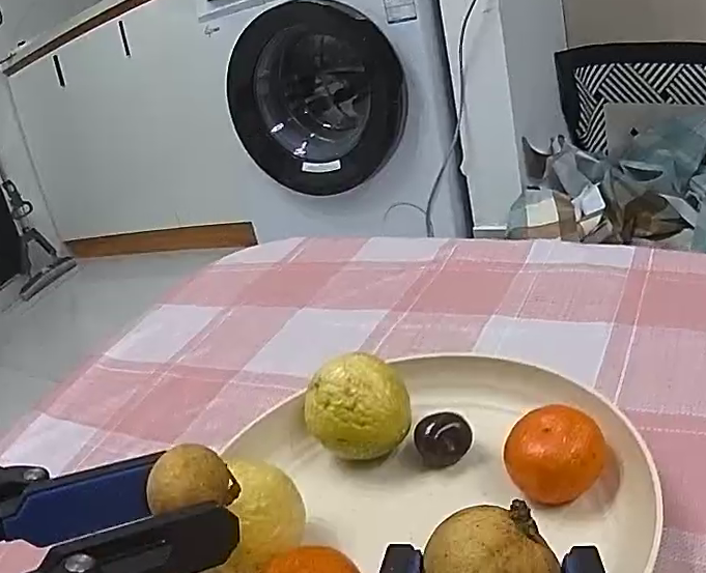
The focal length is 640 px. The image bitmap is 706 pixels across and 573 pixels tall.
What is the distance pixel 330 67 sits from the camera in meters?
1.565

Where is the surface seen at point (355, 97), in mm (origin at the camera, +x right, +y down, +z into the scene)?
(-10, -452, 1482)

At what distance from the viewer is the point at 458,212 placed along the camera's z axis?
1434 mm

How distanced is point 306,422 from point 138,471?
4.61 inches

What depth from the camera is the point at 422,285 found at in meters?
0.445

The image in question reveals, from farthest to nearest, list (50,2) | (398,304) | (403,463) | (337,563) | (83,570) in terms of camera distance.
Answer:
(50,2) → (398,304) → (403,463) → (337,563) → (83,570)

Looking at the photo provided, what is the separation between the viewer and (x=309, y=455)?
0.989ft

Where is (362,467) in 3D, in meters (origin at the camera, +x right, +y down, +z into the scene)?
(0.003, 0.083, 0.285)

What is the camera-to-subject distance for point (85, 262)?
2.387m

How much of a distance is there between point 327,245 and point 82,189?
6.408 ft

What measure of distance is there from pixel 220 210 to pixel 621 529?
1.799 m

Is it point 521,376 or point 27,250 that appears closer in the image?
point 521,376

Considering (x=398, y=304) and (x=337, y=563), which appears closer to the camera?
(x=337, y=563)

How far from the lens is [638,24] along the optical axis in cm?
150.2

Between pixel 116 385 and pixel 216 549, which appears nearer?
pixel 216 549

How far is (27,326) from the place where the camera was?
6.548 feet

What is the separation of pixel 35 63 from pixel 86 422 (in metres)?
2.104

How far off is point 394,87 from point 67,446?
1.094 metres

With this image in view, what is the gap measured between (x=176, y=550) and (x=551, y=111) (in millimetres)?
1544

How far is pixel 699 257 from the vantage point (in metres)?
0.391

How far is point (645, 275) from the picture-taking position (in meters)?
0.387

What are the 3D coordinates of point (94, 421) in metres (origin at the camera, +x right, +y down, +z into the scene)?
(-0.179, 0.082, 0.403)

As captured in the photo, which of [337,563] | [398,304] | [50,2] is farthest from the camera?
[50,2]
